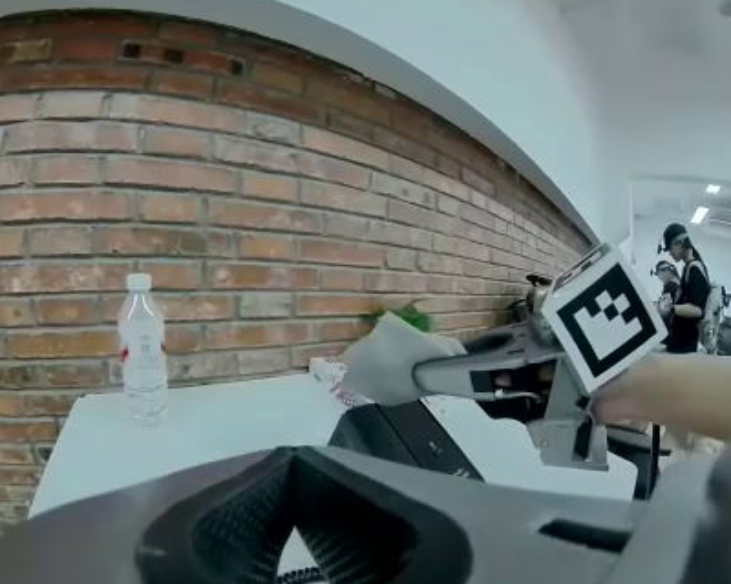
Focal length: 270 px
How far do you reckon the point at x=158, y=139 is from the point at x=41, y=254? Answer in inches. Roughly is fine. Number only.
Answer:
11
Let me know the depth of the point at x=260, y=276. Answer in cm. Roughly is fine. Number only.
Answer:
50
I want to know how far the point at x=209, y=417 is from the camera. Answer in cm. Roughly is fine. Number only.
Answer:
36
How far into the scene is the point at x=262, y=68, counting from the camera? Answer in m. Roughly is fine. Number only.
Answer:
0.45
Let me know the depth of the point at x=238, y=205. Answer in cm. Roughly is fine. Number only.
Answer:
46
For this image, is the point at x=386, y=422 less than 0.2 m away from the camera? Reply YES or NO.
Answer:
NO
